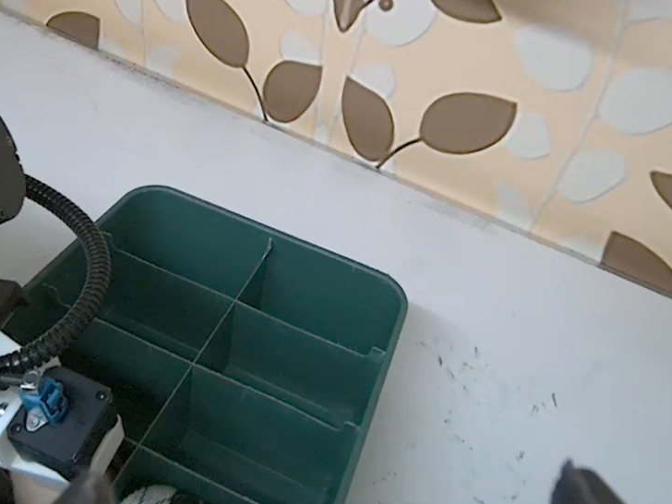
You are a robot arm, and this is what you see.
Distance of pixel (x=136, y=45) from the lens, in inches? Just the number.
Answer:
32.4
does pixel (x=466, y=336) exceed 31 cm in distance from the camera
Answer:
Yes
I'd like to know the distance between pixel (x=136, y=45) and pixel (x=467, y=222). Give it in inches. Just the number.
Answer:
19.6
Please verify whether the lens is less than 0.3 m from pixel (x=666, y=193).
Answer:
No
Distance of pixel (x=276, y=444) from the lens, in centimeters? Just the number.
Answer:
41.8
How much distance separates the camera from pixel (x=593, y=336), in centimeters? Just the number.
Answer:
60.3
